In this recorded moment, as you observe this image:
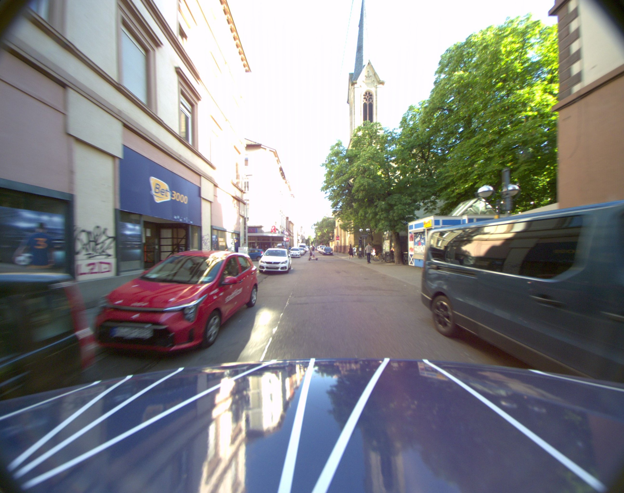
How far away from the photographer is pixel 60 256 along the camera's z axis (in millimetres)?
4657

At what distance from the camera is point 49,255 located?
4.47 metres

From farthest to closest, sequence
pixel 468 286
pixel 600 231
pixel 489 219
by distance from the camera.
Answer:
pixel 489 219 → pixel 468 286 → pixel 600 231

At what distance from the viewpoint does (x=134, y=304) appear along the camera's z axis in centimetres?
314

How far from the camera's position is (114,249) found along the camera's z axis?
5.85 metres

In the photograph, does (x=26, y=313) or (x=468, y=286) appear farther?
(x=468, y=286)

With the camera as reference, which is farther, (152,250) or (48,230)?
(152,250)

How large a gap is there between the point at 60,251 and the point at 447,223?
1487cm

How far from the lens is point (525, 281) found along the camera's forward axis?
3347mm

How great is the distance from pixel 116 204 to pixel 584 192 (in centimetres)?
1175

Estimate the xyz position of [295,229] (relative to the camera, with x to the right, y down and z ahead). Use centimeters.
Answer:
(-583, -671, 7416)

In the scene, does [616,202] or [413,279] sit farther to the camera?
[413,279]

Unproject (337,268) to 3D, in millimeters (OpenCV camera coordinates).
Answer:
(1814, 1456, 16468)

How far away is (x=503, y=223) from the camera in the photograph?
9.73 meters

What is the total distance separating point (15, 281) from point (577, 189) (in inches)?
476

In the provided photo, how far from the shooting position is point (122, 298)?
3296mm

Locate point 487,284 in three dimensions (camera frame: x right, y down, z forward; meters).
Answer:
(2.24, 0.46, 2.81)

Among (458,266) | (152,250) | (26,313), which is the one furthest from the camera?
(152,250)

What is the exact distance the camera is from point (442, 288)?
3789 millimetres

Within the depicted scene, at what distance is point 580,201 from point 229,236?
49.5ft

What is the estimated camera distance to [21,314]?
4.47 feet

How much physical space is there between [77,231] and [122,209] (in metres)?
1.33

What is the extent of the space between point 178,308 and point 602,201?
344 inches
